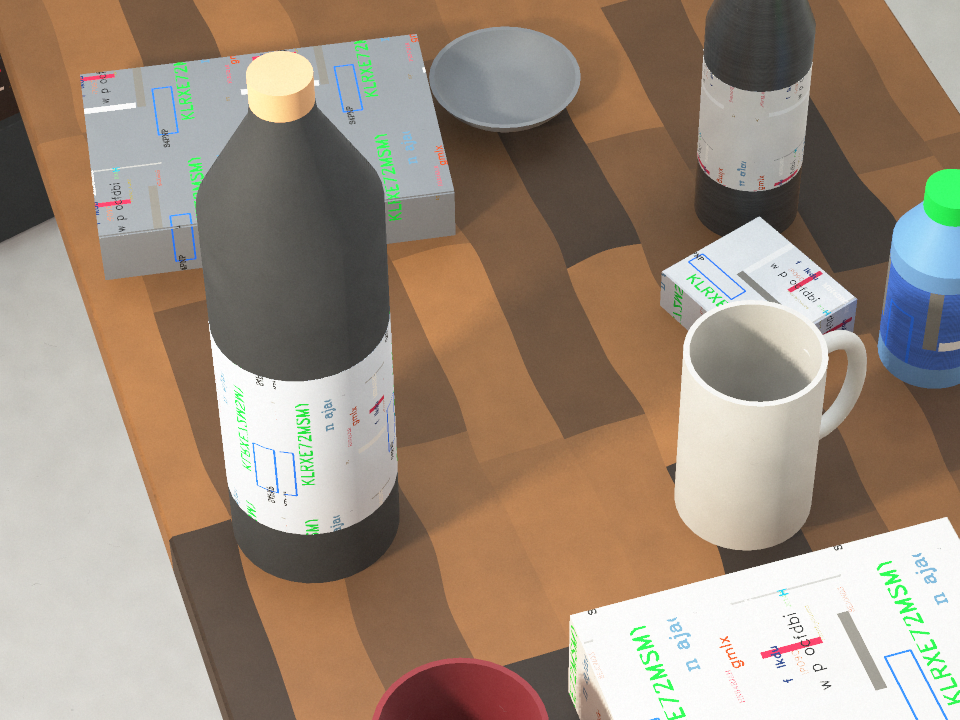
Depth to the bowl at (504,78), please. Reply in plain English.
Close to 173 cm.
What's the distance to the bottle at (300,333) from the camera position? Reply in plain English.
About 133 cm.
How far from the camera would you say the mug at (756,444) is? Reply in plain English.
Close to 142 cm.
Would the point at (132,314) be more than 310 cm from the camera in this shot?
Nope
Distance of the point at (798,438) from the lens? Reply in plain English.
Roughly 143 cm.
